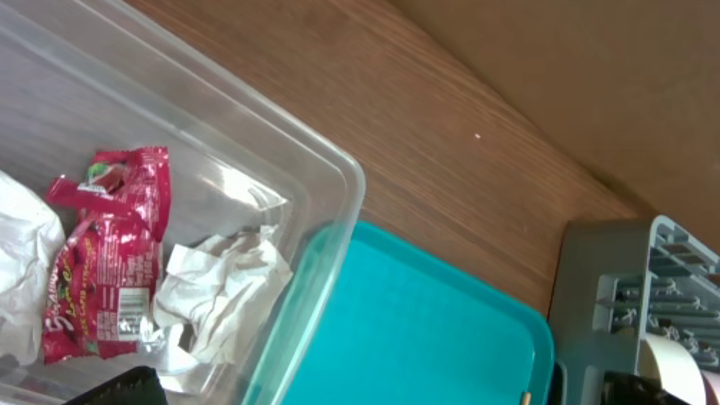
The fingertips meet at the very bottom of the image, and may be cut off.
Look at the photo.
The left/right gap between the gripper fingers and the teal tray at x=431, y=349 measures 4.2 cm to the right.
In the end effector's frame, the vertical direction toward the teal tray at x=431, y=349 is down.
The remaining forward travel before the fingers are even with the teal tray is 26.6 cm.
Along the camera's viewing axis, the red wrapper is 28.6 cm out.
